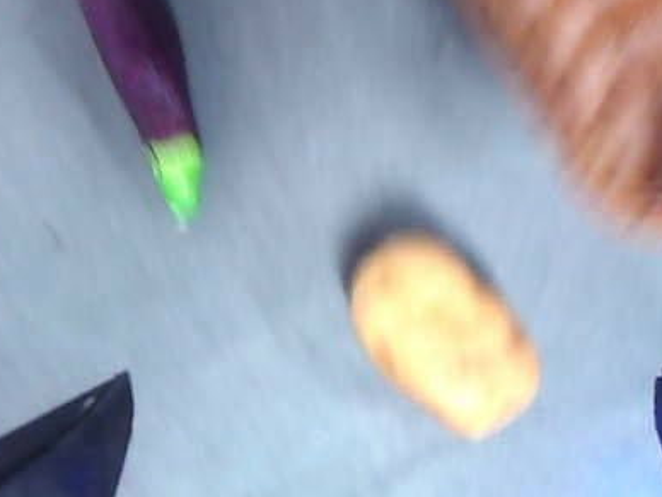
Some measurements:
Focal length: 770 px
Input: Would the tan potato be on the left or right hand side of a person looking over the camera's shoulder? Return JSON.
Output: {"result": "right"}
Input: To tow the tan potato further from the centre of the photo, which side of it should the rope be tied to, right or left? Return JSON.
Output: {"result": "right"}
